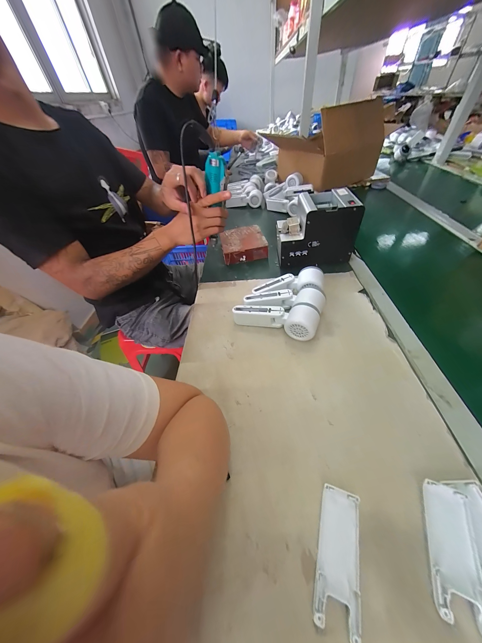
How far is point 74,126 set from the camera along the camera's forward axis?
1.678 ft

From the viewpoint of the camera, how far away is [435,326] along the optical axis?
79.5cm

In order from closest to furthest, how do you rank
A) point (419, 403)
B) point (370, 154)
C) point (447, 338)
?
point (419, 403), point (447, 338), point (370, 154)

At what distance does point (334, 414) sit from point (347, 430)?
25 millimetres

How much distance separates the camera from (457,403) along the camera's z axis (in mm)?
303

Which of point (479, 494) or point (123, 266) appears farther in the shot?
point (123, 266)

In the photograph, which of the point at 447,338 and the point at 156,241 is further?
the point at 447,338

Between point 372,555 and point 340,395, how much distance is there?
0.565ft

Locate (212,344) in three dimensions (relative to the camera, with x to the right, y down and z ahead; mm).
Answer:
(-56, 47, 420)

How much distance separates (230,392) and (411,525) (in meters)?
0.257

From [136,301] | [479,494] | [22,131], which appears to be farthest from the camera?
[136,301]

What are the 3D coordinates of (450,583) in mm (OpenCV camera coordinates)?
(194, 242, 193)

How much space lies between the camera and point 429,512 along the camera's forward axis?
22.7cm

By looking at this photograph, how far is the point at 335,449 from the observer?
28.2 cm

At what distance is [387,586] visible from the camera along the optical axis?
0.656ft

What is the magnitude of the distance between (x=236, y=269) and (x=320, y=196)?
11.38 inches

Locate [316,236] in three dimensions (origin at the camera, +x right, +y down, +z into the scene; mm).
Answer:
(184, -206, 508)

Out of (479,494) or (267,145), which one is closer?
(479,494)

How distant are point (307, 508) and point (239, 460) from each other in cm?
9.5

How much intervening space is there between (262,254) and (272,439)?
47.7 cm

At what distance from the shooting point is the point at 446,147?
101.9 cm

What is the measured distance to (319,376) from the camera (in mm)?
356

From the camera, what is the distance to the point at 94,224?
522mm
